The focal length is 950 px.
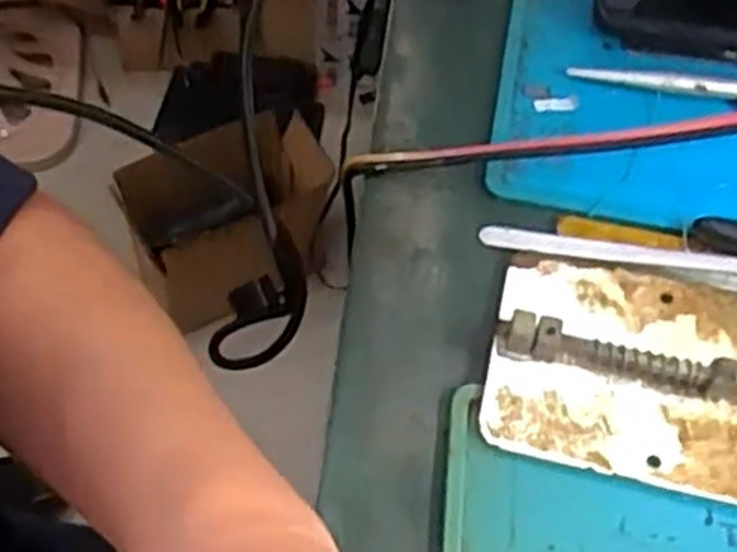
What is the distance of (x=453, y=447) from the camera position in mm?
302

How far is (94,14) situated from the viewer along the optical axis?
139.3cm

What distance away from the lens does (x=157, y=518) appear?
24.0cm

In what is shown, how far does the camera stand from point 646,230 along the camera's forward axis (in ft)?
1.146

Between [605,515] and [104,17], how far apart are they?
1.270m

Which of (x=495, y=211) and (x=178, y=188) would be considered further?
(x=178, y=188)

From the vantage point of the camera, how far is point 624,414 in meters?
0.308

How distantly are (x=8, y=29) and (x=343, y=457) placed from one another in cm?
122.7

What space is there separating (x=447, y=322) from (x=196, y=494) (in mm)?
124

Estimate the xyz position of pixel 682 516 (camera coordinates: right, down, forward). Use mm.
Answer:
(98, 76, 294)

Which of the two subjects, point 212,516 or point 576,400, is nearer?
point 212,516

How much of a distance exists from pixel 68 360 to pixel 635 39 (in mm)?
259

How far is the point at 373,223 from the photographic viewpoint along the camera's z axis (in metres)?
0.356

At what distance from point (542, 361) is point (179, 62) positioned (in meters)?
1.146

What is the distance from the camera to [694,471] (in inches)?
11.70

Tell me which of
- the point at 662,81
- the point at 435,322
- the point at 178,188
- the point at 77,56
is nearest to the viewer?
the point at 435,322

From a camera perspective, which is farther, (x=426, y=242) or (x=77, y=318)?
(x=426, y=242)

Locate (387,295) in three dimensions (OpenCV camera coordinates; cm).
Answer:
(0.7, 0.7, 33.9)

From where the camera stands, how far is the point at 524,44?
398mm

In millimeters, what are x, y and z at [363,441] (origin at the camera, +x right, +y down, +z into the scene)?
(-2, 54, 307)

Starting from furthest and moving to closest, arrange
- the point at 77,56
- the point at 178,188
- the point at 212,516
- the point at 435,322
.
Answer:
the point at 77,56 > the point at 178,188 > the point at 435,322 > the point at 212,516

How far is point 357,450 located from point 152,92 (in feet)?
3.851

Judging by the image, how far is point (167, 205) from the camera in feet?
3.614
